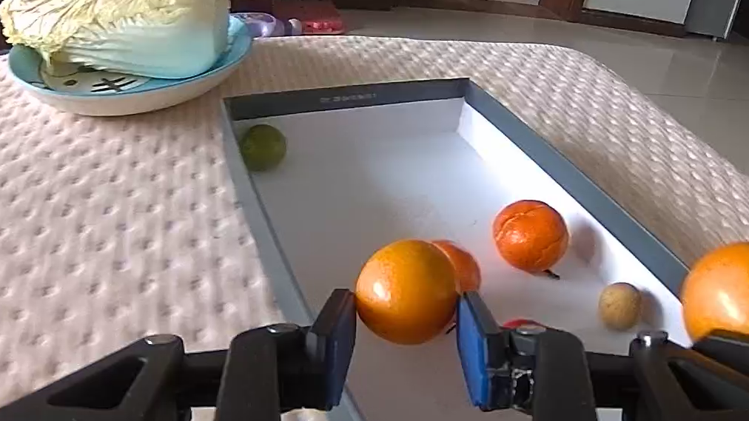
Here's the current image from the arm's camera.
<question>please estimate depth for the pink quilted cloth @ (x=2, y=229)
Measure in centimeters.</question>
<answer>Roughly 24.4 cm</answer>
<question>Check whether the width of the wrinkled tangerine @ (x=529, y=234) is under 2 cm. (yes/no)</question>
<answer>No</answer>
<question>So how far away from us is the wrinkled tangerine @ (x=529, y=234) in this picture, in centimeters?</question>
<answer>Roughly 27.0 cm</answer>
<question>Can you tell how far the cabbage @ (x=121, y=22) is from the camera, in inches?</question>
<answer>Roughly 13.9 in</answer>
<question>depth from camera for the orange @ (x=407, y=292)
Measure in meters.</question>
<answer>Roughly 0.147 m</answer>
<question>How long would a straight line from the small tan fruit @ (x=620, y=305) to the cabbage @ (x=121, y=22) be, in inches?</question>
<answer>Roughly 14.6 in</answer>
